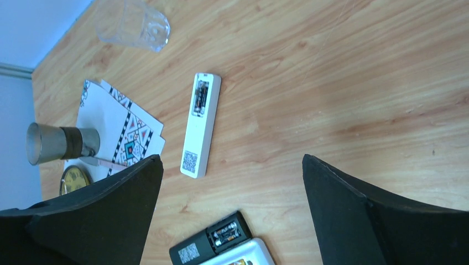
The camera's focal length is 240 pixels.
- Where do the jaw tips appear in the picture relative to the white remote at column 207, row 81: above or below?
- The jaw tips appear below the white remote at column 207, row 81 in the picture.
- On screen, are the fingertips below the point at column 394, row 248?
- No.
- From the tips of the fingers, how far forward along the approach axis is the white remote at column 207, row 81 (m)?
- Approx. 0.182 m.
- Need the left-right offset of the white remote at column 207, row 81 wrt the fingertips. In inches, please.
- I'd say 1.1 in left.
